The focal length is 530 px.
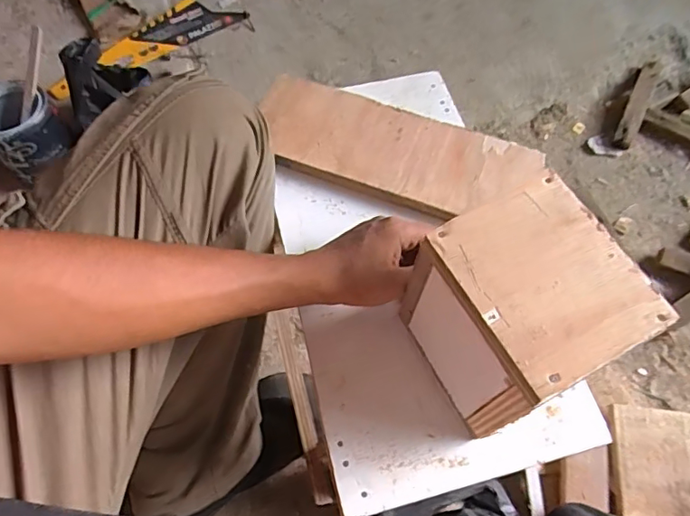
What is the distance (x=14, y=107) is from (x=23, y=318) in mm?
630

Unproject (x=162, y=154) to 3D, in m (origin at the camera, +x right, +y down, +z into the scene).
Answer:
(-0.129, -0.073, 0.373)

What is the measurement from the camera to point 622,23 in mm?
970

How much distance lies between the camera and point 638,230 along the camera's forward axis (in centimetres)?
81.4

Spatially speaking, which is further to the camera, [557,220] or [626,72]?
[626,72]

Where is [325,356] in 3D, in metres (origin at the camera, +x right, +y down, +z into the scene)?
(-0.017, 0.085, 0.458)

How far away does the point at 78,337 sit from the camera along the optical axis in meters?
0.30

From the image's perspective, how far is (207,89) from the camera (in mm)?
391

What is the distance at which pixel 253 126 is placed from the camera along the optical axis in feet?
1.33

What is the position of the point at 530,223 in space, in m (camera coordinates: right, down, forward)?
(0.119, -0.022, 0.339)

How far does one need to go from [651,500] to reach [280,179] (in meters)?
0.56

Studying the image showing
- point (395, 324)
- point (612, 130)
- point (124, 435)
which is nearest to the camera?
point (124, 435)

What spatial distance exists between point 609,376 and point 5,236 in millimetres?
708

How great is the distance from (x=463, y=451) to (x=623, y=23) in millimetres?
905

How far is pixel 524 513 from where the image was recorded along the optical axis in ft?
2.05

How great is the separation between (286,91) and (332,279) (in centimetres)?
25.2

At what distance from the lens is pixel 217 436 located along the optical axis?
53.4 cm

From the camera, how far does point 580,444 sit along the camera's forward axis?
428mm

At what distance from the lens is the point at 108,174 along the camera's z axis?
0.37m

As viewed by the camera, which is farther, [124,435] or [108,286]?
[124,435]

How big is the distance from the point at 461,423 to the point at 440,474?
44 millimetres

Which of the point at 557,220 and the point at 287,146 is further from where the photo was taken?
the point at 287,146

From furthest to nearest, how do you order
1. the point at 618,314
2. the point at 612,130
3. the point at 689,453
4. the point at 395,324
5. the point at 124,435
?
the point at 612,130, the point at 689,453, the point at 395,324, the point at 124,435, the point at 618,314
